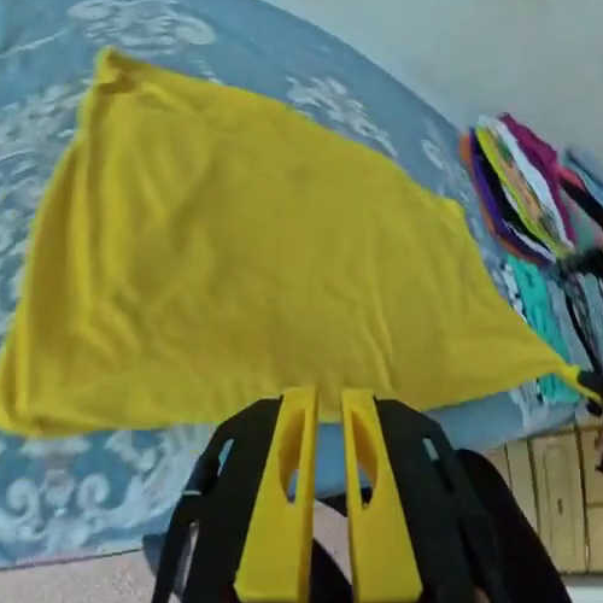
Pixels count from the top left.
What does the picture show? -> A yellow garment is spread on a blue patterned cover in front of a gripper with yellow fingers, with a stack of colorful folded cloths to the right.
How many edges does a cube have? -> 12 edges
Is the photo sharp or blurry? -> Somewhat blurry
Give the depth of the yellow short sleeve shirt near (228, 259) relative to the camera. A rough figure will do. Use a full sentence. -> Relative to the camera, the yellow short sleeve shirt near (228, 259) sits at a depth of 16 inches.
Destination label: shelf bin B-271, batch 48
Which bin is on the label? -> B-271
